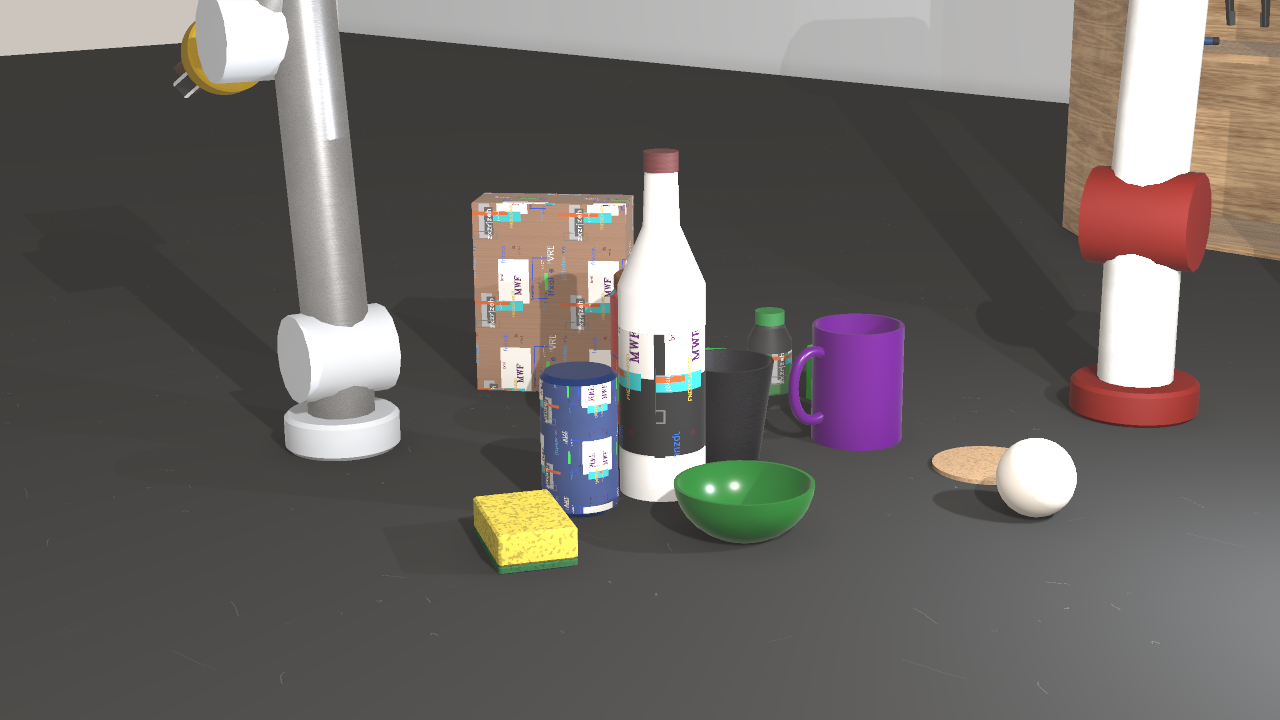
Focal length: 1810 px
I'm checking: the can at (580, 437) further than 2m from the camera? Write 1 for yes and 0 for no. 0
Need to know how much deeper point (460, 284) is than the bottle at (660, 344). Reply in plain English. With the bottle at (660, 344) set to zero depth, point (460, 284) sits at 0.89m.
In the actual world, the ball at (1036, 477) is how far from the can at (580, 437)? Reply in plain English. Measured point to point, the ball at (1036, 477) and the can at (580, 437) are 0.38m apart.
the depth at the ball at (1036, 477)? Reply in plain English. The ball at (1036, 477) is at a depth of 1.49m.
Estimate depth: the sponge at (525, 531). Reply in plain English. Relative to the camera, the sponge at (525, 531) sits at a depth of 1.41m.
